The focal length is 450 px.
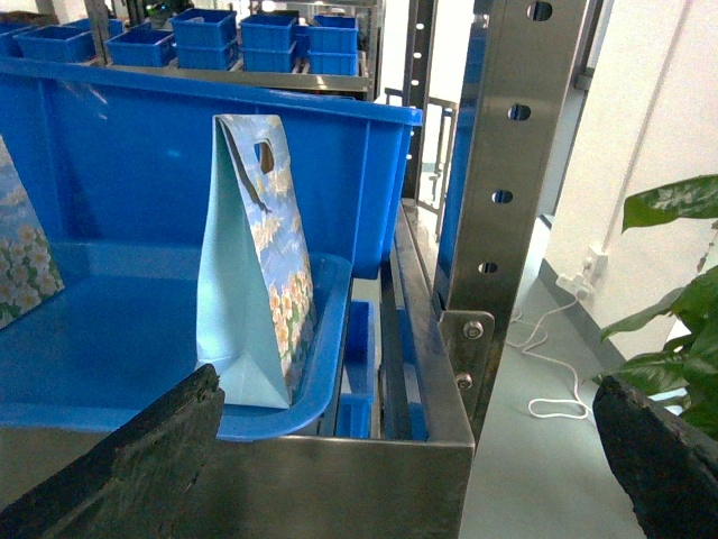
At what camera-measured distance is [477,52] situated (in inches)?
9.55

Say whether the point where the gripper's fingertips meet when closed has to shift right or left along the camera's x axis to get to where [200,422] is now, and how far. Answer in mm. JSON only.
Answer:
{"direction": "left", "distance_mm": 42}

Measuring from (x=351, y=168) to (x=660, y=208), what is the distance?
0.708 metres

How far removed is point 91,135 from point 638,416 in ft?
1.537

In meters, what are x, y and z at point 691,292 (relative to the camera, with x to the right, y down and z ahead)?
(0.616, 0.025, 0.848)

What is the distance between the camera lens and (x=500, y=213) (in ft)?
0.916

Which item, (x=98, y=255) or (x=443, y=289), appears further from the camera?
(x=98, y=255)

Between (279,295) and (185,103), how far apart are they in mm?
248

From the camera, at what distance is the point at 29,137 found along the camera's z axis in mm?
407

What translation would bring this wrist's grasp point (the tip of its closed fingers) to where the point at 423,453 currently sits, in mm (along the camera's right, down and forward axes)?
(16, 54, 99)

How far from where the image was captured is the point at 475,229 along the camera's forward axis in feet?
0.935

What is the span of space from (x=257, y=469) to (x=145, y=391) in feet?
0.398

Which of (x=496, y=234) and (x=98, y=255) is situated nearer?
(x=496, y=234)

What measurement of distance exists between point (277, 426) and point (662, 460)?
0.497 ft

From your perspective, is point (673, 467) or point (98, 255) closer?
point (673, 467)

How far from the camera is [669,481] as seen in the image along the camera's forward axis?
77 millimetres

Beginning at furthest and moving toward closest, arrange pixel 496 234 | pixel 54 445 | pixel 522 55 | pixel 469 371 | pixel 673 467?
pixel 469 371 → pixel 496 234 → pixel 522 55 → pixel 54 445 → pixel 673 467

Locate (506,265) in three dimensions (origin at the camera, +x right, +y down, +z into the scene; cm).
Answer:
(9.3, -0.9, 29.9)

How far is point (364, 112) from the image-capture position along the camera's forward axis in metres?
0.394

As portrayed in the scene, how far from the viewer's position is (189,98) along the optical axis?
39.2 cm

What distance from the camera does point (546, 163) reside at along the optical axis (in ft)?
0.864

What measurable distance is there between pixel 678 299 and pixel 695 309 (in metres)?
0.032

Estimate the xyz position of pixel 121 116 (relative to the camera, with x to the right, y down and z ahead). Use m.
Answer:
(-0.219, -0.146, 0.399)

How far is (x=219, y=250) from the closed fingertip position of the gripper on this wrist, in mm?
149

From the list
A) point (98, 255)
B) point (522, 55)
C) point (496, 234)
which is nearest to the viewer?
point (522, 55)

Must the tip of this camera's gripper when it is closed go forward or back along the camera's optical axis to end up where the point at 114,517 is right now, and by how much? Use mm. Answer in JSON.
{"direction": "back", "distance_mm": 36}

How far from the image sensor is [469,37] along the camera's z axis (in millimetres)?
251
